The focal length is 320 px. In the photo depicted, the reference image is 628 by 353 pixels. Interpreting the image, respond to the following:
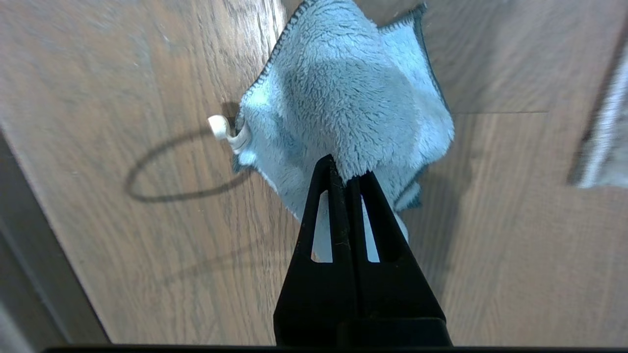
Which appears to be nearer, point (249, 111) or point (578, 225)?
point (249, 111)

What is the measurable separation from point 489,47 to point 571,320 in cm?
27.6

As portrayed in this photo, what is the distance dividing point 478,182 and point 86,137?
0.912ft

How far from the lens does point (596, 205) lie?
237 millimetres

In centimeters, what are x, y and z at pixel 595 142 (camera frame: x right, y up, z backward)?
(18.5, 2.7, -20.9)

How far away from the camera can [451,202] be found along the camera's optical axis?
24.1cm

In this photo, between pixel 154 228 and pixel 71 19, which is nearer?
pixel 71 19

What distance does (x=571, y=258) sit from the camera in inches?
10.38

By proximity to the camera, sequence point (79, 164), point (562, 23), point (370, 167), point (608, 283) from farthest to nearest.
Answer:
point (608, 283) > point (79, 164) > point (562, 23) > point (370, 167)

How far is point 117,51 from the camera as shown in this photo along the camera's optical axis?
19.2 cm

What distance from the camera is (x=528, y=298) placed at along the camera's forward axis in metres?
0.288

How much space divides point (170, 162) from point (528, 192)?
26.1 cm

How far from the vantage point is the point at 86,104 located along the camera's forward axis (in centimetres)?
20.8

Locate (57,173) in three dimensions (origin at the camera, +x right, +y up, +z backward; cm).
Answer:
(-18.9, 0.7, -23.3)

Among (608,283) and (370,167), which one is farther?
(608,283)

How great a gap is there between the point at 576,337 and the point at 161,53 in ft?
1.419

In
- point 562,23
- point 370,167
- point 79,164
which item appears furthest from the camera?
point 79,164

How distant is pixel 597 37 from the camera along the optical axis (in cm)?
18.1

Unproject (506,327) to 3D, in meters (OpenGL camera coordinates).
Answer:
(0.185, -0.140, -0.308)

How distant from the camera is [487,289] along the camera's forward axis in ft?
0.931

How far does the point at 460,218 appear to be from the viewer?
0.248m

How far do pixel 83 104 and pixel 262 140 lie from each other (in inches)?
4.87

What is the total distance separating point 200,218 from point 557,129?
26.0cm
